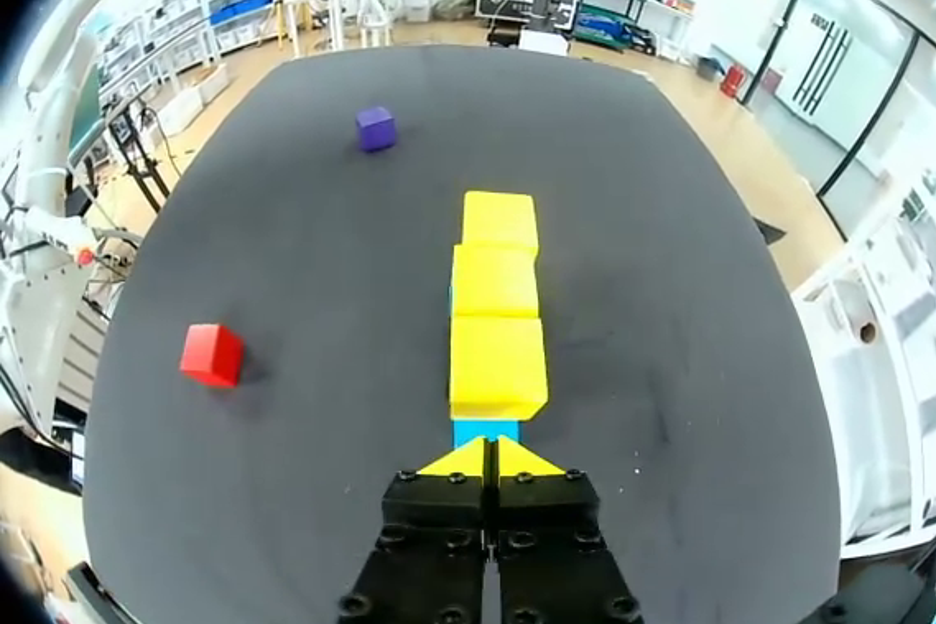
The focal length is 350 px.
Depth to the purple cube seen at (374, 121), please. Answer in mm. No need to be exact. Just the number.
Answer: 264
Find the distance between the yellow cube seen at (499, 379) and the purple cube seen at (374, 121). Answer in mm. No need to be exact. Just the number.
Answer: 276
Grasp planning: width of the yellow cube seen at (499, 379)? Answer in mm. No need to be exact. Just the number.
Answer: 30
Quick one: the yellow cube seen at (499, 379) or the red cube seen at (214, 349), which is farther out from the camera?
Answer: red cube
